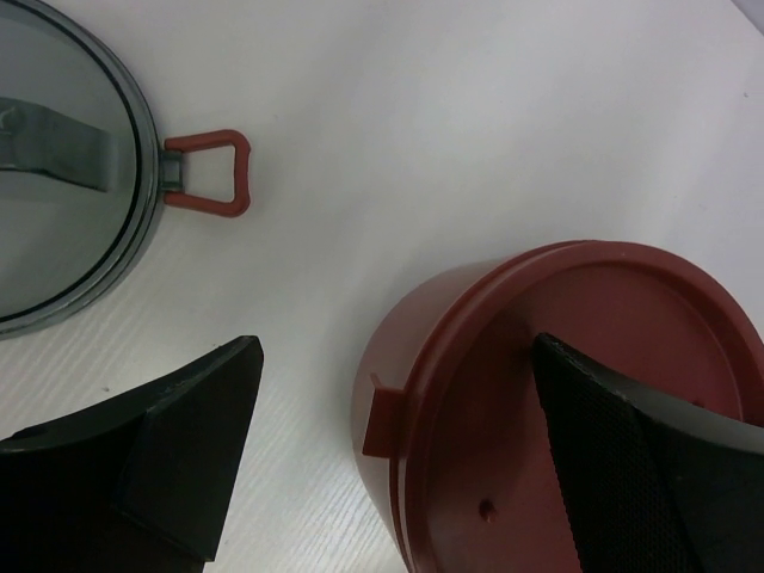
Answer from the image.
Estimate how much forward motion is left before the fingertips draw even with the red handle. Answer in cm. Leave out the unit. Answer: 9.9
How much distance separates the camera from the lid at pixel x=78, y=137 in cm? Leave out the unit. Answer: 17.4
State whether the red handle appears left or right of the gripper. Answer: left
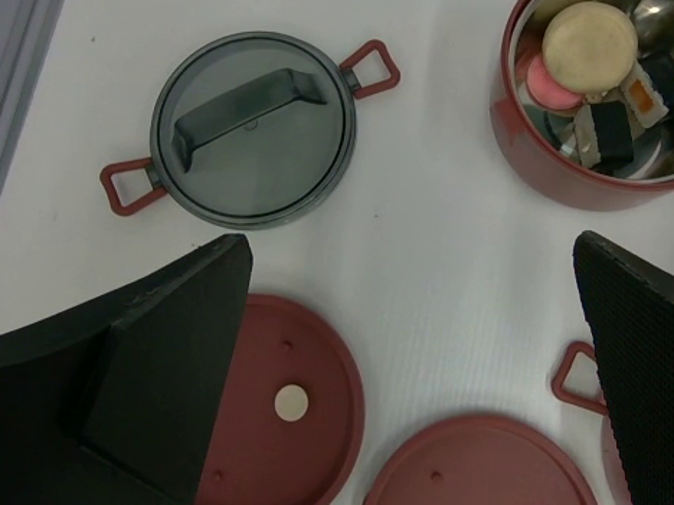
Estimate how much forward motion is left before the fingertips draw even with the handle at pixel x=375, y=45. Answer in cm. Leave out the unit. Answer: 25.3
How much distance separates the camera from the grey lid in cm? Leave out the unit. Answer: 35.5
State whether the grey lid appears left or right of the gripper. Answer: left
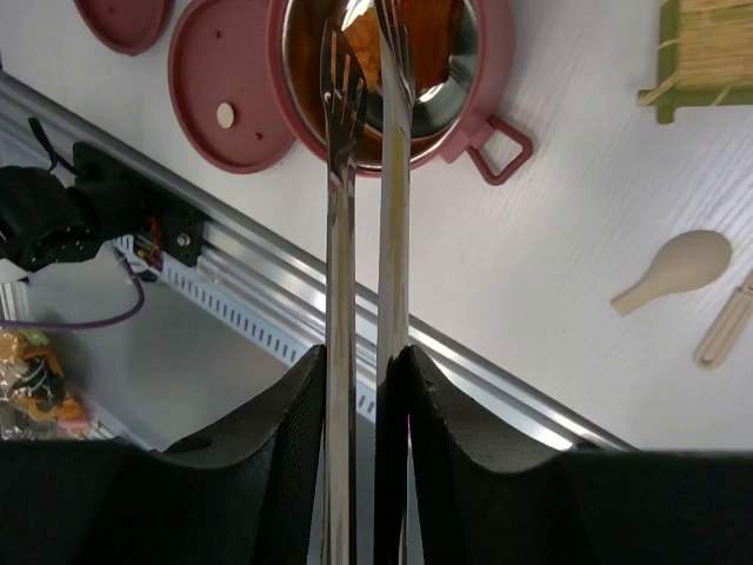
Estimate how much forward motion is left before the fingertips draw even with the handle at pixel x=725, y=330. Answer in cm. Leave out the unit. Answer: 8.4
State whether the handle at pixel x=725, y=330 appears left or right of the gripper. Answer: right
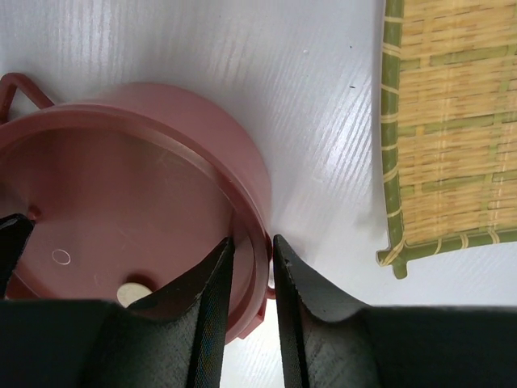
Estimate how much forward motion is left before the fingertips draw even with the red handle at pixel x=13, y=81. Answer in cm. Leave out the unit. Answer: 8.5
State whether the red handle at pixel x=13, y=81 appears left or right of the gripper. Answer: left
